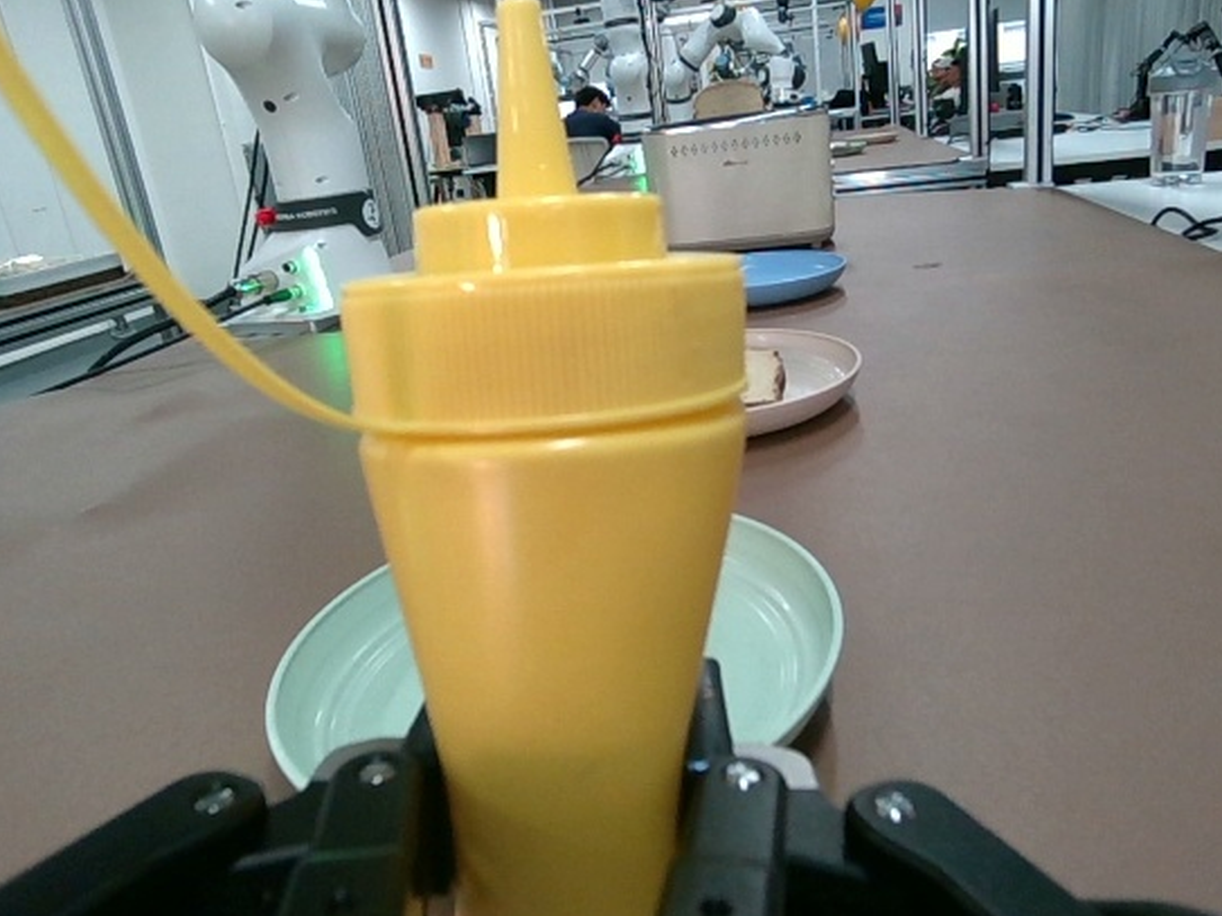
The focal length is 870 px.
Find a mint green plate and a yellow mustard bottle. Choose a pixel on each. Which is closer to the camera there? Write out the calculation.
Mint green plate: pixel (347, 685), depth: about 31.4 cm
Yellow mustard bottle: pixel (552, 370), depth: about 8.3 cm
Depths: 8.3 < 31.4
Answer: yellow mustard bottle
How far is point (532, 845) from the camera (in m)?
0.103
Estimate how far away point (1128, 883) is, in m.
0.211
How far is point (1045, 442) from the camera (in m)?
0.472
